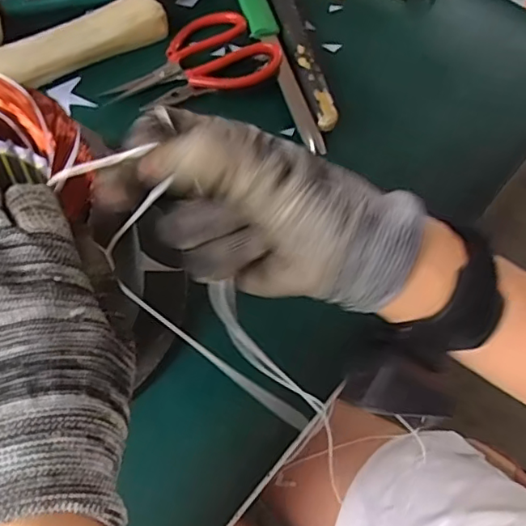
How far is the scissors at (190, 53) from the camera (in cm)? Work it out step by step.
Edge pixels: (106, 93), (273, 77)
Physical size across the view ~ 14.7 cm
Apparent size = sqrt((273 - 106)**2 + (93 - 77)**2) = 168 px
Focal length ~ 560 px
Depth = focal length * physical size / apparent size = 560 * 14.7 / 168 = 49.0 cm
